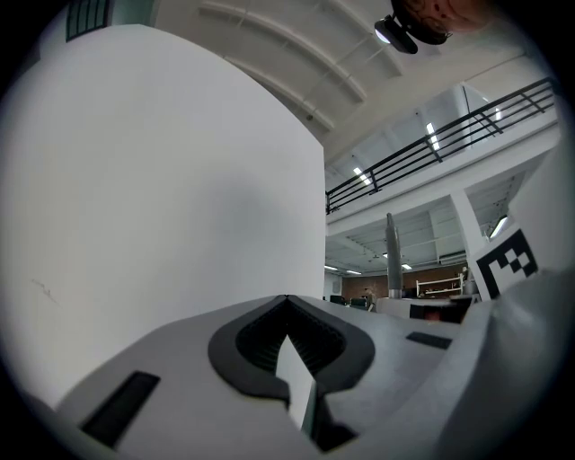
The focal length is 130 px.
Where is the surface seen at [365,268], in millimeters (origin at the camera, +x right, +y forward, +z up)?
(4097, 6398, -2004)

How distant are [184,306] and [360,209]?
2.700 metres

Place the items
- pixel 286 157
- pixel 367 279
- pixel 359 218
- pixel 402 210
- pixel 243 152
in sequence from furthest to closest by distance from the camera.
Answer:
pixel 367 279, pixel 359 218, pixel 402 210, pixel 286 157, pixel 243 152

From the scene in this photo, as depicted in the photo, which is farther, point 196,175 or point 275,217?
point 275,217

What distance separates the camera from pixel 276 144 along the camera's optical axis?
484 millimetres

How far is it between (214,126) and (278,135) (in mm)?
281

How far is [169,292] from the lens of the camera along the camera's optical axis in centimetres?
18.8

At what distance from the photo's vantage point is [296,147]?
56.9 cm

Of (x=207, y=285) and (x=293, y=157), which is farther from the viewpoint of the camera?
(x=293, y=157)

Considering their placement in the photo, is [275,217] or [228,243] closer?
[228,243]

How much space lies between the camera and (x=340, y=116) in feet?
11.620

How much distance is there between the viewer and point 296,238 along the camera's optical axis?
1.366 ft

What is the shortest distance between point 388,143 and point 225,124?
6.083 m

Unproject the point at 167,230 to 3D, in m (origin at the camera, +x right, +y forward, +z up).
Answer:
(-0.230, 0.212, -0.001)

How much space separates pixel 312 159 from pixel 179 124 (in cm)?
56.5

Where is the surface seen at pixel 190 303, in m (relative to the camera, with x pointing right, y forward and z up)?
(-0.181, 0.206, -0.138)

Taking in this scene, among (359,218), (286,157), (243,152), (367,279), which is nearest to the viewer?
(243,152)

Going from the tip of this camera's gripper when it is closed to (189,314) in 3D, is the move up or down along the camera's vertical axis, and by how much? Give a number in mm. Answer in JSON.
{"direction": "down", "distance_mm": 106}

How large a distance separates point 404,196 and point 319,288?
2325mm

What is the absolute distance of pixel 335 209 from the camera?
3319mm

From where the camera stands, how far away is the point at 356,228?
2412 mm

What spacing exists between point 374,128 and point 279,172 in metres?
4.213

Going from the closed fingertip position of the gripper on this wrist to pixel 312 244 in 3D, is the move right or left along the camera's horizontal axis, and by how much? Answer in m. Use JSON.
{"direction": "right", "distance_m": 0.078}

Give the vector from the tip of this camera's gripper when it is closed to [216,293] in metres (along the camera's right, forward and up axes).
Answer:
(-0.149, 0.132, -0.075)

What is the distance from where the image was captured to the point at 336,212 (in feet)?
9.235

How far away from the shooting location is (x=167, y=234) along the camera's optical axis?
21.0 centimetres

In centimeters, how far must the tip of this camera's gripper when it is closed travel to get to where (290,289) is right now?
27.1
